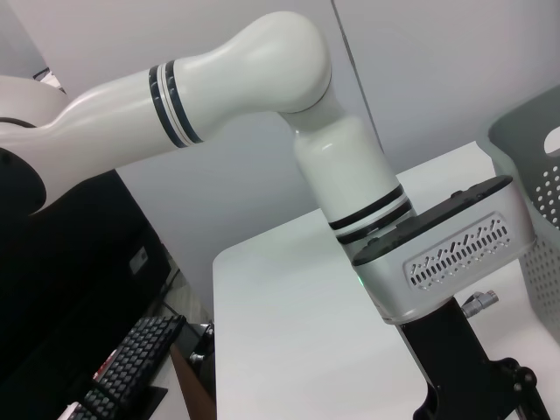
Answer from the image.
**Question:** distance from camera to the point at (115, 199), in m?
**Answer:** About 0.916 metres from the camera.

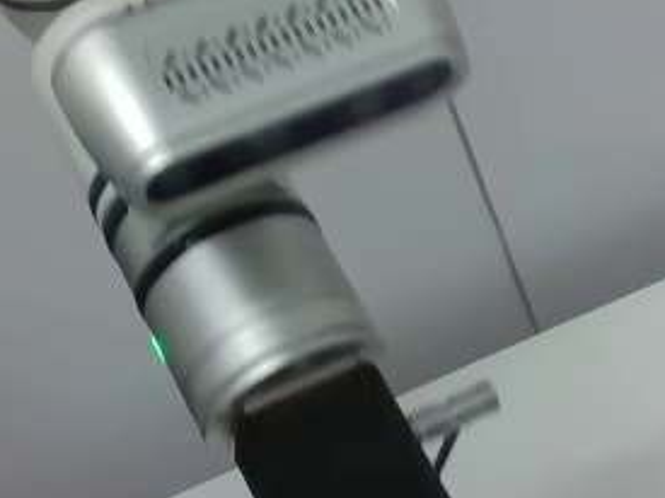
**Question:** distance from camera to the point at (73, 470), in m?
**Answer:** About 0.915 metres from the camera.

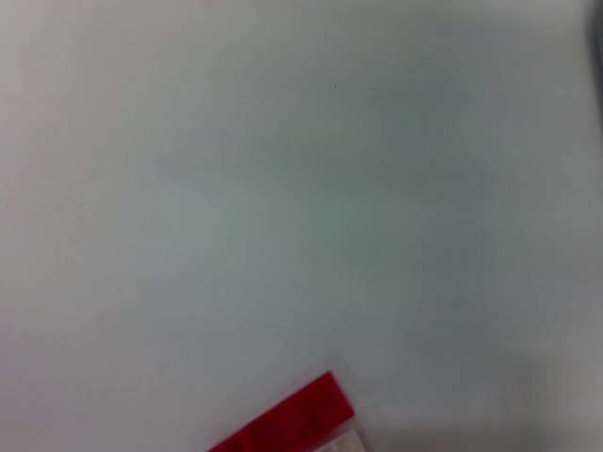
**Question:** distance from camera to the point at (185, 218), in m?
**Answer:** About 0.204 metres from the camera.

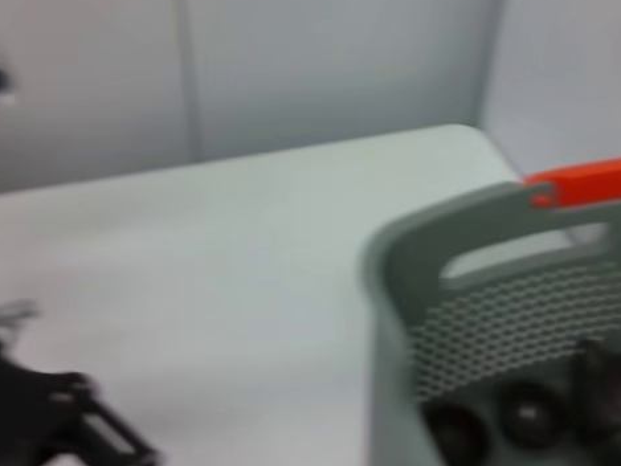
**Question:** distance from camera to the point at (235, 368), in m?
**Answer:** About 0.576 metres from the camera.

